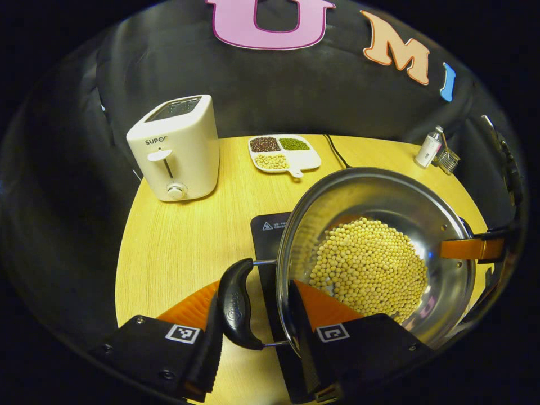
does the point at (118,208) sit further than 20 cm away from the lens yep
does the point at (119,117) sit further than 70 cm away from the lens nope
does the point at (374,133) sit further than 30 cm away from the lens yep
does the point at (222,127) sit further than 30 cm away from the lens yep
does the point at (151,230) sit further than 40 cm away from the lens nope
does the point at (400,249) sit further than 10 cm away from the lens yep
